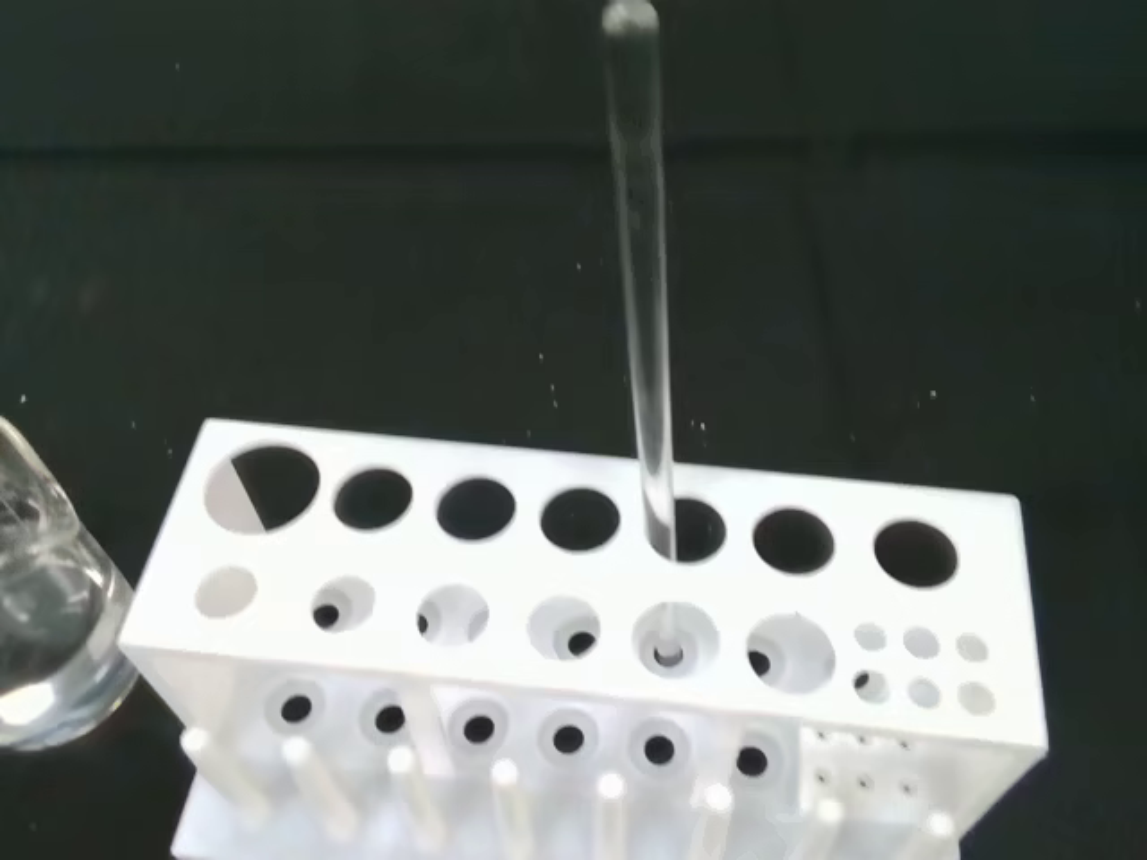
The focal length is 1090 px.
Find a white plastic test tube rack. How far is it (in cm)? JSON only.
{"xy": [407, 670], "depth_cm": 26.6}
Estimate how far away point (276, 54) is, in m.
0.546
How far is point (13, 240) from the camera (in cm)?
47.3
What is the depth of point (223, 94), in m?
0.529
